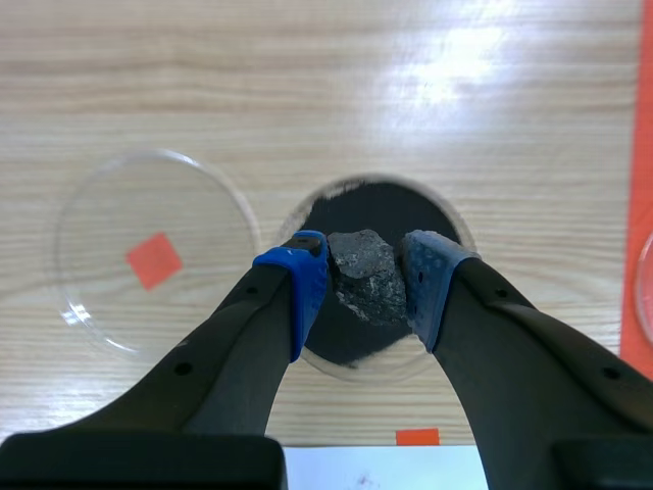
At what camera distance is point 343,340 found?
181 mm

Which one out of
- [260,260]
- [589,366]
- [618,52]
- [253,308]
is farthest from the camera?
[618,52]

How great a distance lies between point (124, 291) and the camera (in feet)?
0.60

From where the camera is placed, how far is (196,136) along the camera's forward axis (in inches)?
6.95

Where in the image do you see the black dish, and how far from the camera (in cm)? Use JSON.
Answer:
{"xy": [378, 209], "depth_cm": 17.7}

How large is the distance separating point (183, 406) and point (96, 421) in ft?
0.04

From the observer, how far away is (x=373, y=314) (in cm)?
14.7

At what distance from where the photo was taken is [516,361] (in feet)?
0.30

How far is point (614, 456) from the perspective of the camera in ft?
0.17

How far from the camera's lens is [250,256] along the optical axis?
180 millimetres

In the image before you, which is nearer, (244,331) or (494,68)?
(244,331)

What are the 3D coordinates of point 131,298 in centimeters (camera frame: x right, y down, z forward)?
(-9.1, 2.1, 18.2)

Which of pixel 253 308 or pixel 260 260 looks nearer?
pixel 253 308

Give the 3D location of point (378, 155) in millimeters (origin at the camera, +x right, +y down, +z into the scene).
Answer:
(21, -42, 176)

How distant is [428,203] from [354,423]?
106 mm

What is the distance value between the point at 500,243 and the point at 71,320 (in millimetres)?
198

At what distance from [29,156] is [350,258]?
15.3 cm

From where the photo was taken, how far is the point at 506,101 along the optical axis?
17.4 centimetres
